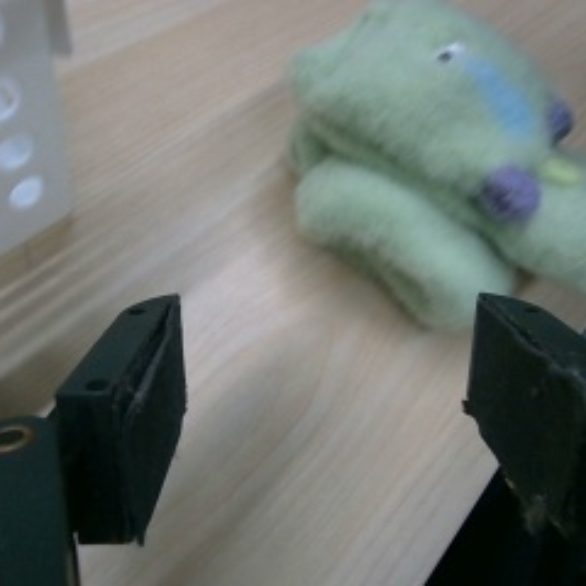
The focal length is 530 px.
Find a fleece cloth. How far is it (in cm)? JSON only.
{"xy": [448, 198], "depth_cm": 14.5}
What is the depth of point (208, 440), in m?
0.14
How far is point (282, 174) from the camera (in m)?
0.18
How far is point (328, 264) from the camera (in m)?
0.17
